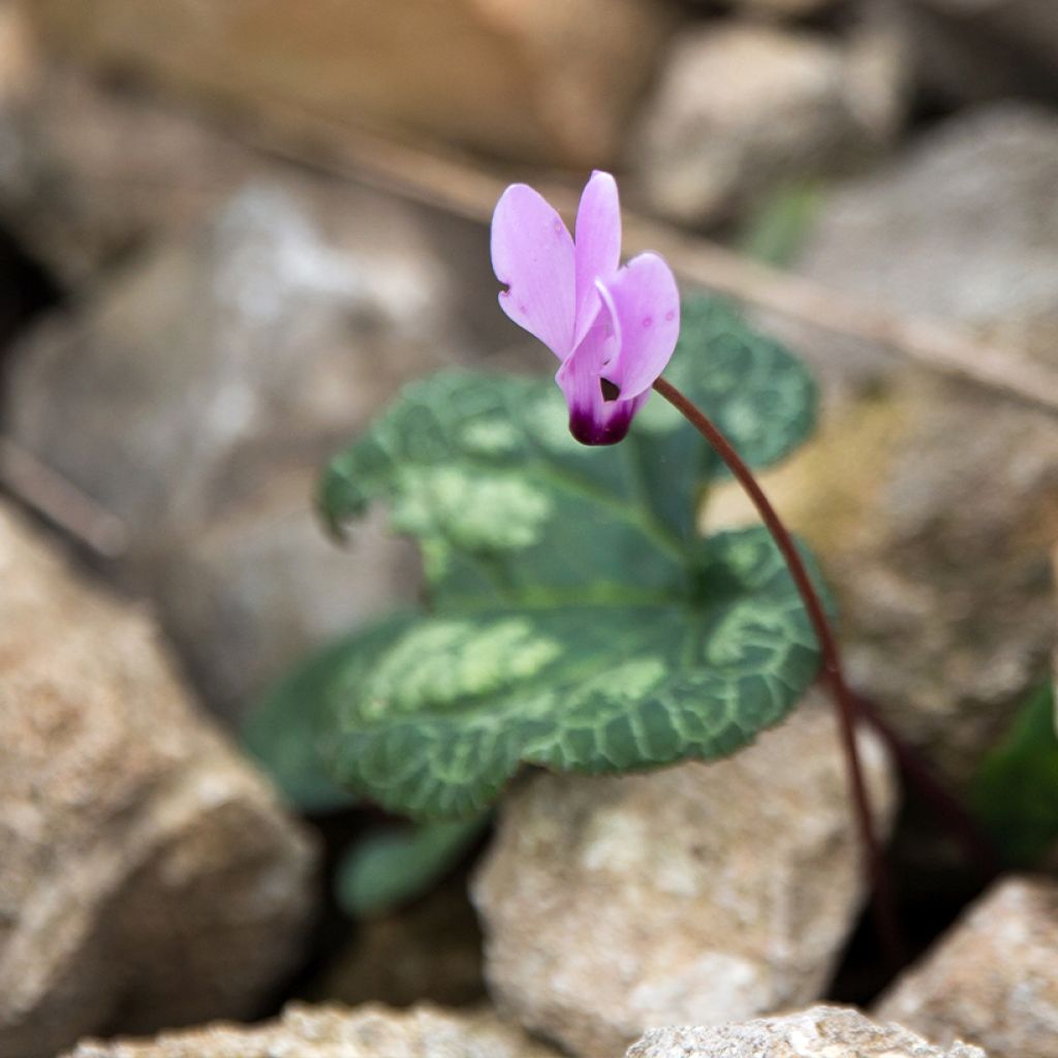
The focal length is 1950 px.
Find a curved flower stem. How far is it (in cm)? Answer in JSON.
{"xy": [832, 666], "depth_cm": 23.1}
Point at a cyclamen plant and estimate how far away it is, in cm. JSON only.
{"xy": [565, 559], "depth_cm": 27.0}
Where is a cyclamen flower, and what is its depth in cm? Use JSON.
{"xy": [587, 303], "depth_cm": 19.7}
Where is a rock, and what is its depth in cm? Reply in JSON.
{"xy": [763, 114], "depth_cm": 38.2}
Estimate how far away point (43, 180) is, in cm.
40.0
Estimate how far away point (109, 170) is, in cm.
39.7
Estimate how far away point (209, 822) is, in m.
0.271
